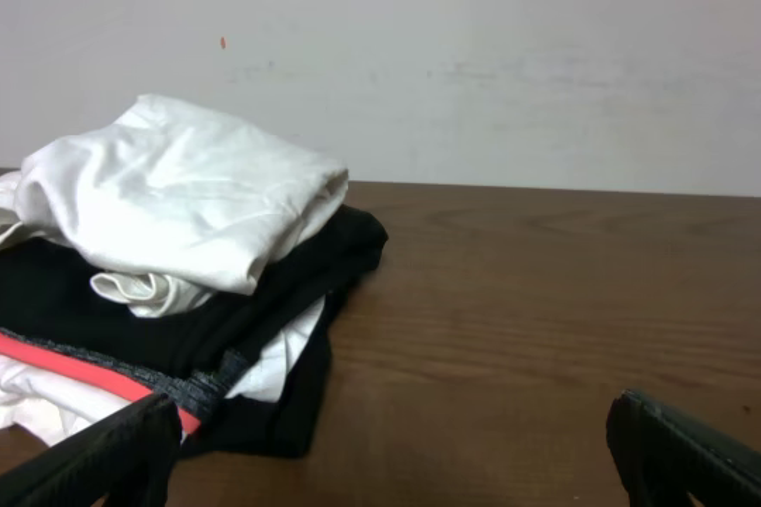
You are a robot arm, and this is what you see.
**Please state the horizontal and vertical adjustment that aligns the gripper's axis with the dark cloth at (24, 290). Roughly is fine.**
left by 8 inches, then down by 2 inches

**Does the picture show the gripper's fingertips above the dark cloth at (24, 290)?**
no

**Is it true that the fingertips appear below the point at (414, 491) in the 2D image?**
no

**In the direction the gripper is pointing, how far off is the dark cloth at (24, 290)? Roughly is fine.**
5 inches

